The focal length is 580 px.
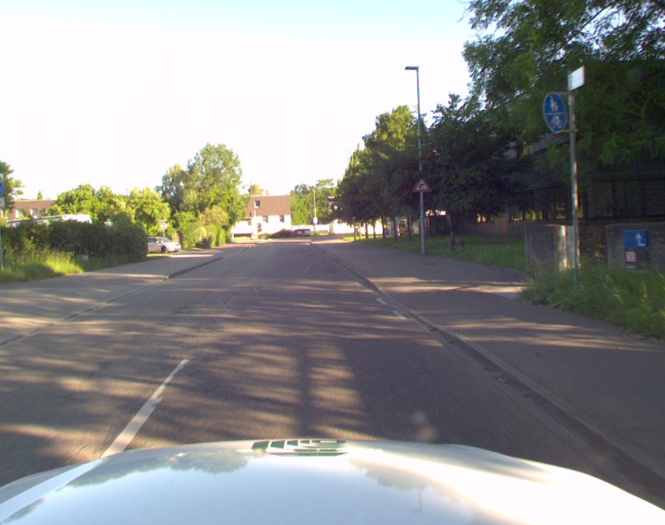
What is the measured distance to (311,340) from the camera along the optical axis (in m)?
7.48

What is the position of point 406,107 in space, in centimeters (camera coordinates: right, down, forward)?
(456, -976, 3646)

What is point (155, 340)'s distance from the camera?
7567mm

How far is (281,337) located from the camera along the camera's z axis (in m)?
7.71

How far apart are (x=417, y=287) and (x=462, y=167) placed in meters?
13.6

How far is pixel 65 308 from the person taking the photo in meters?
11.6

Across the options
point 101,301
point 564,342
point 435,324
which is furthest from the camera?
point 101,301

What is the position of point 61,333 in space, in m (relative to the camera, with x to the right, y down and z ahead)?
(-4.22, 1.07, 8.74)

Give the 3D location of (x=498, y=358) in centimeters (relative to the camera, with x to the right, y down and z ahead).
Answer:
(169, 96, 619)

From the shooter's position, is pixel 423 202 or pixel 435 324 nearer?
pixel 435 324

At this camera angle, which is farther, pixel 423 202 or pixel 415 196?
pixel 415 196

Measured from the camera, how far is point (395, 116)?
35.8 m

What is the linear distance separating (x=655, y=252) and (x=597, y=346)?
4.65 m

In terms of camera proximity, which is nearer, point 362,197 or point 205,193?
point 362,197

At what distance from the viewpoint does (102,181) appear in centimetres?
5624

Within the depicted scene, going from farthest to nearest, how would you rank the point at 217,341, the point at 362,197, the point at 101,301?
the point at 362,197
the point at 101,301
the point at 217,341

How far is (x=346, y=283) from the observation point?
1508 centimetres

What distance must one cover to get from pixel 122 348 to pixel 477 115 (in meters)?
22.5

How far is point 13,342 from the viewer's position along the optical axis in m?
8.10

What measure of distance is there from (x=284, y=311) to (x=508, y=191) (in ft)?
63.3

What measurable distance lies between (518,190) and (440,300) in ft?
55.9

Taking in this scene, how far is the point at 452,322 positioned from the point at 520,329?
3.35ft

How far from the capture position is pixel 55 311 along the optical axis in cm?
1120
